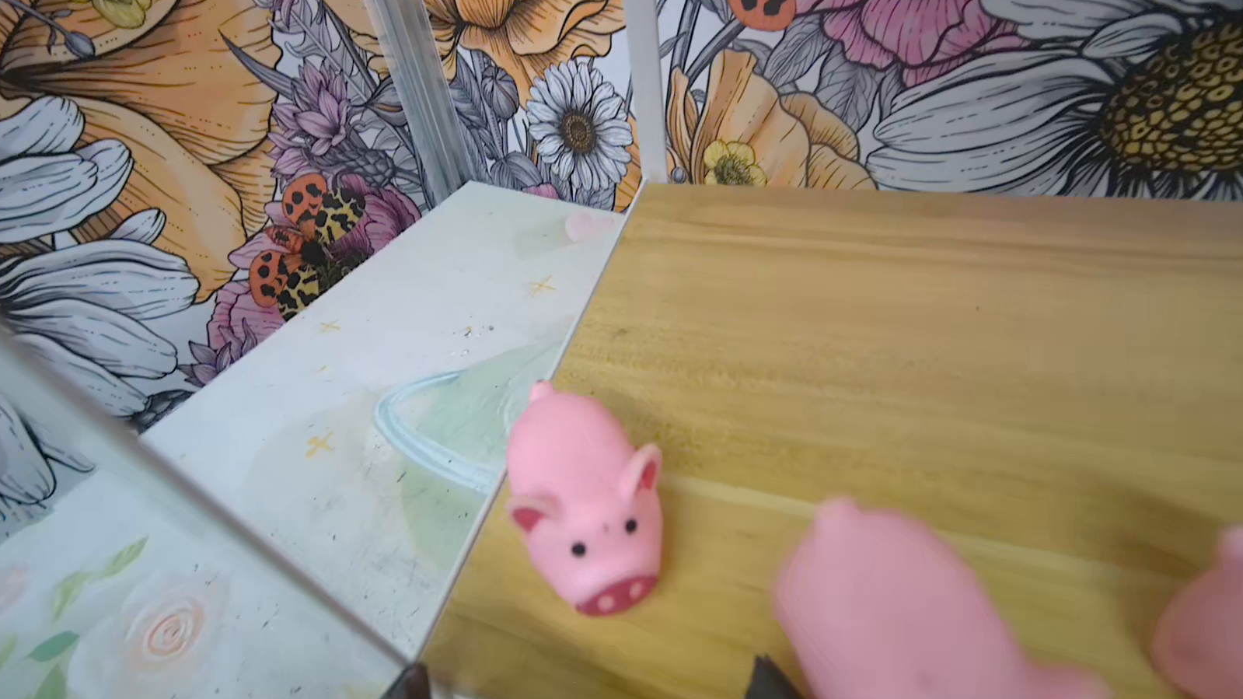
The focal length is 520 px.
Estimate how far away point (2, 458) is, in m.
0.402
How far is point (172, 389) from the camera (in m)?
0.487
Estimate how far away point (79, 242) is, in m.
0.402
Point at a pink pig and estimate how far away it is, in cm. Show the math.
Pixel: (584, 486)
Edge pixels: (510, 499), (657, 497)
Span in pixels = sqrt((657 - 510)^2 + (499 - 497)^2) = 147 px
Real span: about 3.0 cm
Depth = focal length * real span / span in pixels = 520 * 3.0 / 147 = 10.6 cm
